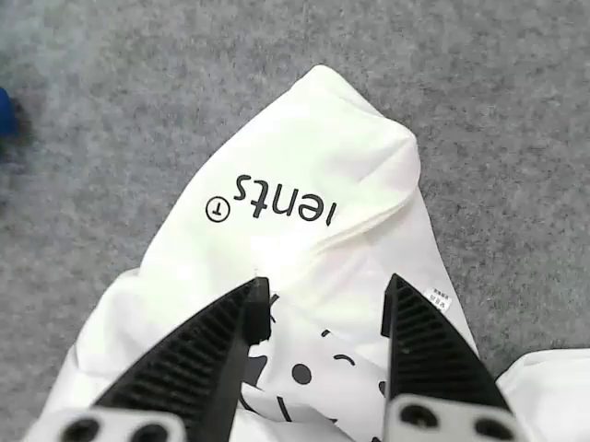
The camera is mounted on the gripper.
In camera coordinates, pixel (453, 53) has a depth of 213 millimetres.
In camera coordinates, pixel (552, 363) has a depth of 226 millimetres.
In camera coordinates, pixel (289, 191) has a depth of 197 millimetres.
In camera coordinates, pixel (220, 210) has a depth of 197 millimetres.
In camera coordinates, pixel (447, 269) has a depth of 217 millimetres.
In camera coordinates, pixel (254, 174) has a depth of 198 millimetres.
